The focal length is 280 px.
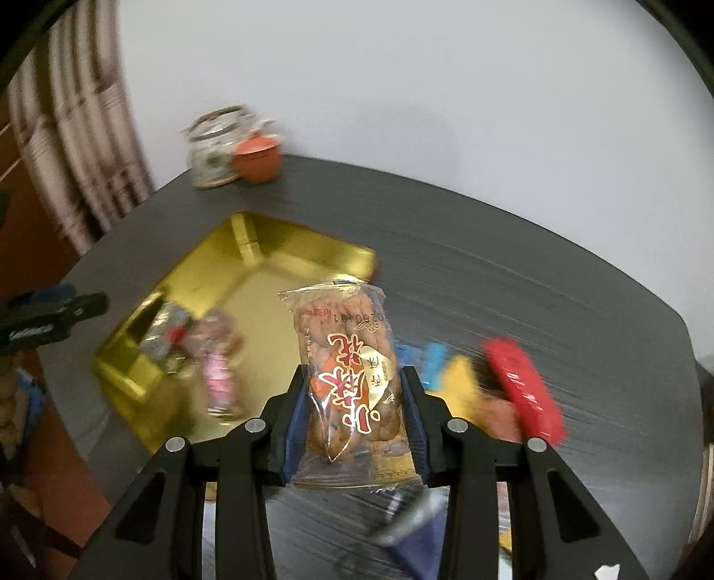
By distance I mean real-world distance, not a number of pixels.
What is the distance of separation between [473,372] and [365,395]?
0.165 meters

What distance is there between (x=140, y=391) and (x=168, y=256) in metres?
0.192

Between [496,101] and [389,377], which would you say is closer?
[389,377]

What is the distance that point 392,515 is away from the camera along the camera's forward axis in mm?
153

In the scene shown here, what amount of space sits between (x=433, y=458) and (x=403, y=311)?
207 millimetres

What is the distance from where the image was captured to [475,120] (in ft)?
1.033

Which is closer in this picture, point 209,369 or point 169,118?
point 209,369

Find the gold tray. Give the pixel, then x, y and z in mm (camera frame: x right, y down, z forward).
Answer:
(285, 241), at (-76, -66, 291)

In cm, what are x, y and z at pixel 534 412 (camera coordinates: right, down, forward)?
(14.1, 8.8, 17.1)

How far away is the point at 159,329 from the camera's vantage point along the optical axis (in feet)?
0.671

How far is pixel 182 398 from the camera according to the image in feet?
0.648

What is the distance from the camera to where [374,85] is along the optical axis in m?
0.336

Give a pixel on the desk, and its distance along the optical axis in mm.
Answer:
(512, 277), 302 mm

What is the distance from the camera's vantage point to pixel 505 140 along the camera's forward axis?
31.5 cm

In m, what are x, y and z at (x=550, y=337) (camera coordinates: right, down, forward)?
(0.217, 0.041, 0.250)

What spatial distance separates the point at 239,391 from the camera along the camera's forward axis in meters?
0.208

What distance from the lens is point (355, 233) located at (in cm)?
33.8

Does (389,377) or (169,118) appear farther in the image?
(169,118)

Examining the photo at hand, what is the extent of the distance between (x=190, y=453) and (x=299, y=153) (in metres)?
0.551
